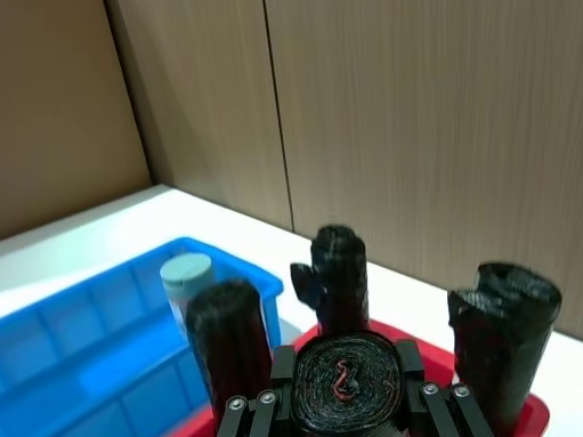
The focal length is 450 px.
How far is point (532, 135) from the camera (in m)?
0.388
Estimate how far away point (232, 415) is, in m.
0.133
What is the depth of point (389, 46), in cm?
44.9
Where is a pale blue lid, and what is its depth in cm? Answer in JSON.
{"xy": [185, 275], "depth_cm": 42.2}
